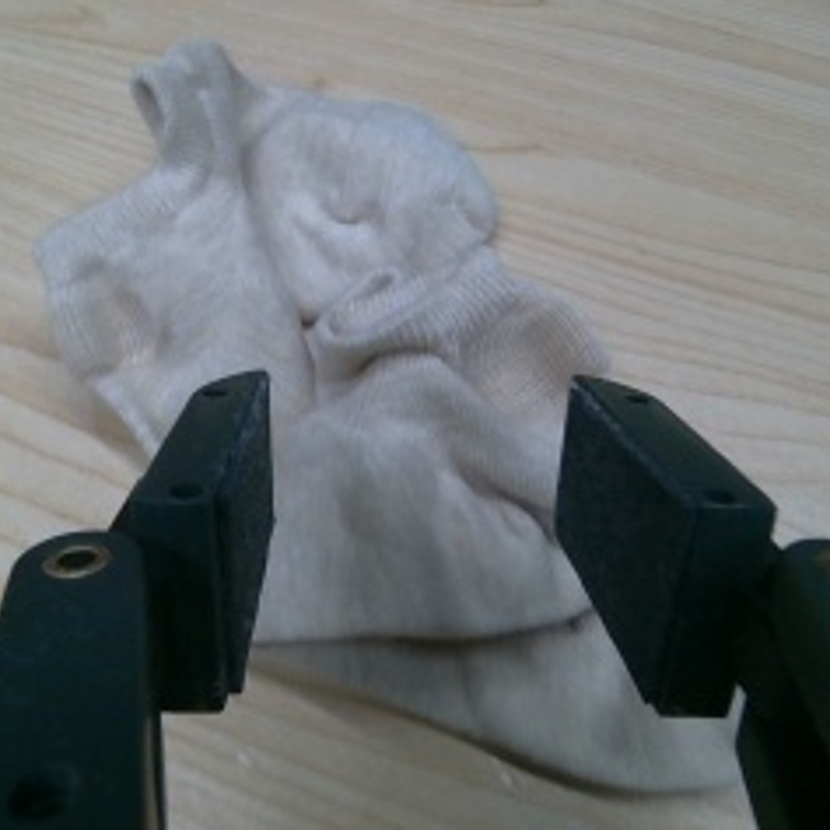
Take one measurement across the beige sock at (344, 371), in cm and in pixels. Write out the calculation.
Real size ≈ 16.5 cm
Edges: (150, 69), (609, 782)
Size in pixels = √((609 - 150)² + (782 - 69)²) = 848 px
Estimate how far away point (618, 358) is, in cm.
17.1
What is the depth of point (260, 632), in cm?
13.6
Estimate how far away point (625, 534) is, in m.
0.084
